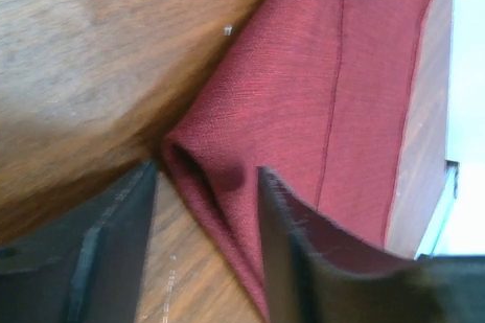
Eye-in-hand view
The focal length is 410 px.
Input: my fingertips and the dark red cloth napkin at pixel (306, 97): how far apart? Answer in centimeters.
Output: 11 cm away.
